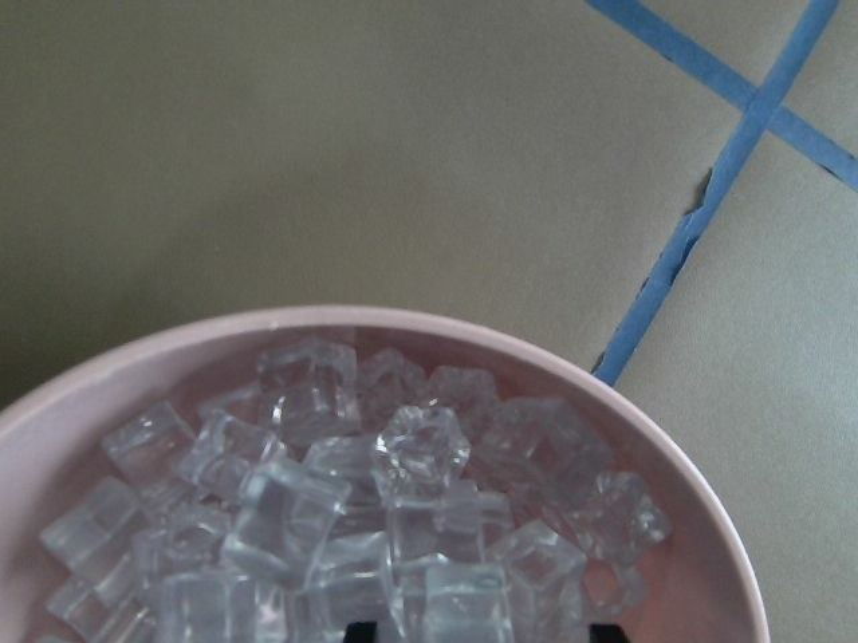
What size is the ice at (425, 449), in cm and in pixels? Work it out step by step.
True span ≈ 2.5 cm
Edges: (373, 456), (468, 445)
Span in the image = √((468 - 373)² + (456 - 445)²) = 96 px
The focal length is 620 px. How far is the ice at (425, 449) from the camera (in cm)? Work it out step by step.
Distance = focal length × true span / span in the image = 620 × 2.5 / 96 = 16.1 cm
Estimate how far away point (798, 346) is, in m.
0.243
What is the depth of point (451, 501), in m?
0.163
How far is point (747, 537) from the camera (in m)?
0.252
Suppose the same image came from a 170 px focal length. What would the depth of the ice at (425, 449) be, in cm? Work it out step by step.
Distance = focal length × true span / span in the image = 170 × 2.5 / 96 = 4.4 cm
